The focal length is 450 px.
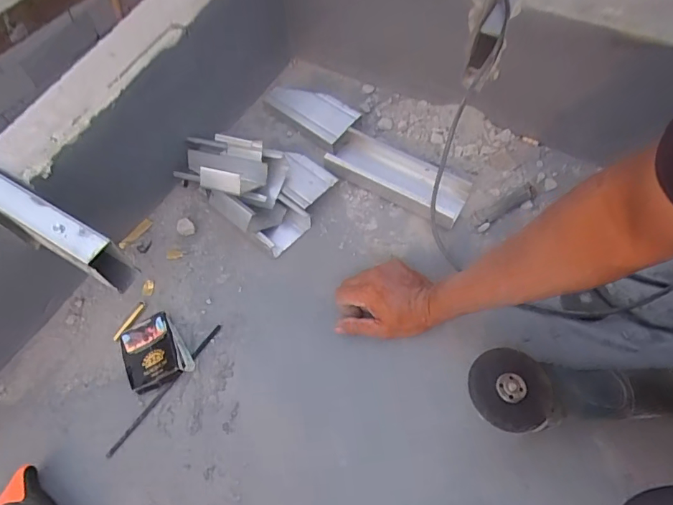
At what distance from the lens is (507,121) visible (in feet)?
2.43

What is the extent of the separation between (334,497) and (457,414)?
17.0cm

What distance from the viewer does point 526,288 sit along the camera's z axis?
46.8cm

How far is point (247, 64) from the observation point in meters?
0.86

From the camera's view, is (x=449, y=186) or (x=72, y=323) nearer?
(x=72, y=323)

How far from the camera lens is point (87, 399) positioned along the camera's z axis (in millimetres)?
571

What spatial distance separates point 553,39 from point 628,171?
35.8cm

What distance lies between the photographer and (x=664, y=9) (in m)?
0.57

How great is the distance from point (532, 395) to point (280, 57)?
0.74m

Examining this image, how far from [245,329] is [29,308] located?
11.52 inches

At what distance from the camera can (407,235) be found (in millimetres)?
676

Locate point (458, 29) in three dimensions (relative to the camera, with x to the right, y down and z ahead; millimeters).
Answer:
(254, -465, 949)

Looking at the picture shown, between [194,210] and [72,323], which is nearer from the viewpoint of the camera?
[72,323]

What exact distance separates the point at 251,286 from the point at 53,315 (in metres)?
0.28

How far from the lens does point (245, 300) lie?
24.64 inches

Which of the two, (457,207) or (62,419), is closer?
(62,419)

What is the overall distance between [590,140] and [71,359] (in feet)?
2.71

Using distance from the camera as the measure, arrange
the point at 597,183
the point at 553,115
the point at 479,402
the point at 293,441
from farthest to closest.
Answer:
the point at 553,115, the point at 293,441, the point at 479,402, the point at 597,183

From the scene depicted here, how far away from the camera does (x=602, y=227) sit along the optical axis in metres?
0.38

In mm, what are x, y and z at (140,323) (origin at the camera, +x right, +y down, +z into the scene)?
(-261, 95, 607)

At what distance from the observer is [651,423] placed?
54.4 centimetres

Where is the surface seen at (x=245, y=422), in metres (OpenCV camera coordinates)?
(-0.111, 0.206, 0.552)

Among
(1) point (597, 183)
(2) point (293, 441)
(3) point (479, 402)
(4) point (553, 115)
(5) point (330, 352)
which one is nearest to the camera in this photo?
(1) point (597, 183)
